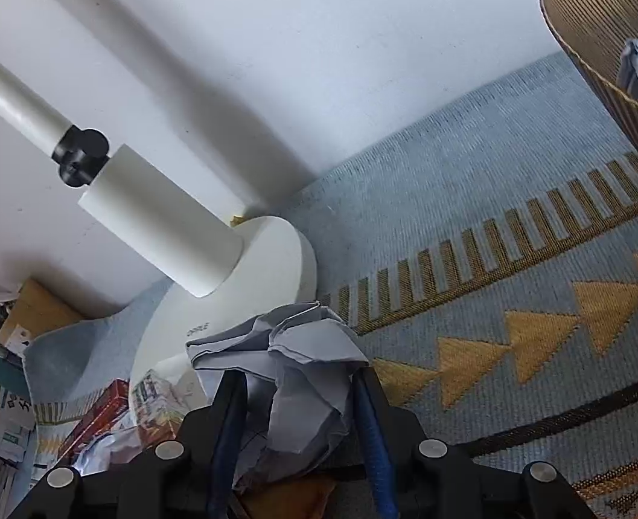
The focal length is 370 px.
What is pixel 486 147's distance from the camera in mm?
172

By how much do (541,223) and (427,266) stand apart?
0.053m

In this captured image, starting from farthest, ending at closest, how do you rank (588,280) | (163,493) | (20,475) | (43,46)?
(20,475)
(43,46)
(588,280)
(163,493)

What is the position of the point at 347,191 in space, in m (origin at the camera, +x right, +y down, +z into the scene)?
(0.018, -0.042, 0.225)

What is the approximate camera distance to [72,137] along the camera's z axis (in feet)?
0.561

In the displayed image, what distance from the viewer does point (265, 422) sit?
106 mm

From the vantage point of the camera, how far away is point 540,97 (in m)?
0.164

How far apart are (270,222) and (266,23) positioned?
124 mm

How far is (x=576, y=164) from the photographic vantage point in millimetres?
131

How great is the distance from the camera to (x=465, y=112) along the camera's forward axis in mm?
197

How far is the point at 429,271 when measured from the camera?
152 mm

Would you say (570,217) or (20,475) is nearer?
(570,217)

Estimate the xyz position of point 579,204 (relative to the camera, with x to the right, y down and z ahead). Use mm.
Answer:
(105, -23, 122)

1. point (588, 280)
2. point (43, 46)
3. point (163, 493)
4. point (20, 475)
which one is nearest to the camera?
point (163, 493)

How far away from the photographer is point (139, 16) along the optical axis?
17.2 cm

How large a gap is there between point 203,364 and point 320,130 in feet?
0.579

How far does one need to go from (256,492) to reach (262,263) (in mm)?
129

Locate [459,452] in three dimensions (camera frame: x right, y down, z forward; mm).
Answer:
(32, 42, 70)

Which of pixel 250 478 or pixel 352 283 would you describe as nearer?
pixel 250 478

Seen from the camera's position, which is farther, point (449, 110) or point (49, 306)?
point (49, 306)

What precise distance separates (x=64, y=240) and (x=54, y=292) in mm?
101

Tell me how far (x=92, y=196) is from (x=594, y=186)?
0.799 feet

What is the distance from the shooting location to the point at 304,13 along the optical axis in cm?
18.0
